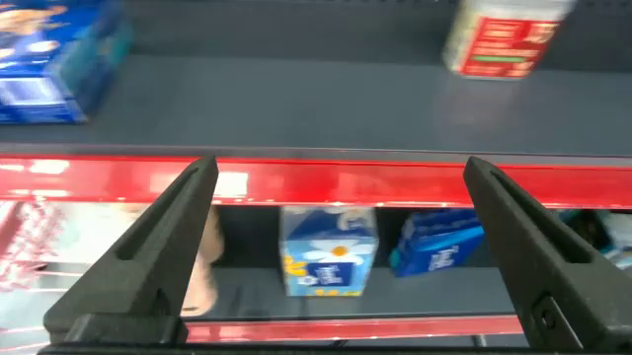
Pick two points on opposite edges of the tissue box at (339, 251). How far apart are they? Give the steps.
Physical size ≈ 13.0 cm
Endpoints: (280, 251), (374, 251)
Size in pixels = 374 - 280 = 94 px
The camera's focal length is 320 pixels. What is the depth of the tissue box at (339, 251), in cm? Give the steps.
Depth = focal length * physical size / size in pixels = 320 * 13.0 / 94 = 44.3 cm
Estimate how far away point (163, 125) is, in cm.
25.9
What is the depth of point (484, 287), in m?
0.589
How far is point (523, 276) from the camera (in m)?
0.089
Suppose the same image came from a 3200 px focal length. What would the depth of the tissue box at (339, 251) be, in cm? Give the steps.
Depth = focal length * physical size / size in pixels = 3200 * 13.0 / 94 = 442.6 cm
